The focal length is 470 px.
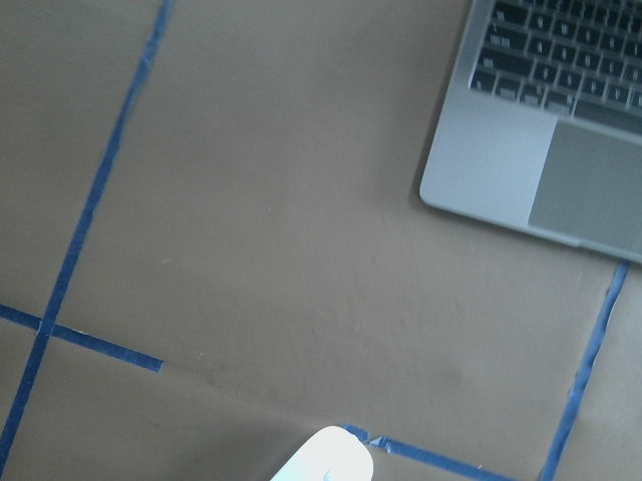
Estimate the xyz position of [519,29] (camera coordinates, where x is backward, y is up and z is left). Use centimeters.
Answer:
(-35.1, 16.1, -14.9)

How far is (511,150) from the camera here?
0.352m

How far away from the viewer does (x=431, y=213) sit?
355 mm

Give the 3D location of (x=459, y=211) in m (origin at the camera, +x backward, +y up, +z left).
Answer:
(-0.352, 0.024, -0.104)

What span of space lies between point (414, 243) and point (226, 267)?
0.473ft

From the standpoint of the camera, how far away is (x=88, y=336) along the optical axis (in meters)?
0.352

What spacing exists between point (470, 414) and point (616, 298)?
0.143 metres

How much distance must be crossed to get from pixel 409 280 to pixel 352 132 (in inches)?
4.73

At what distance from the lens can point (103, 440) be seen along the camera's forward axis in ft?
1.156

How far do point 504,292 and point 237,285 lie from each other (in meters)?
0.203

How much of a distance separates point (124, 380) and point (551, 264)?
0.336 m

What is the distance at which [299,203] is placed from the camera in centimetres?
35.4

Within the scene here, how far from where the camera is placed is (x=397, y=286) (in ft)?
1.164

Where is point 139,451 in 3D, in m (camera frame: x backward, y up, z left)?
(-0.353, -0.158, 0.137)

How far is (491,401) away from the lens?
355mm

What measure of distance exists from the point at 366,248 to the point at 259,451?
17.5 centimetres

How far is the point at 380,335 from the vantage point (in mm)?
355

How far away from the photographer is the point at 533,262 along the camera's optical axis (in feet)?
1.167
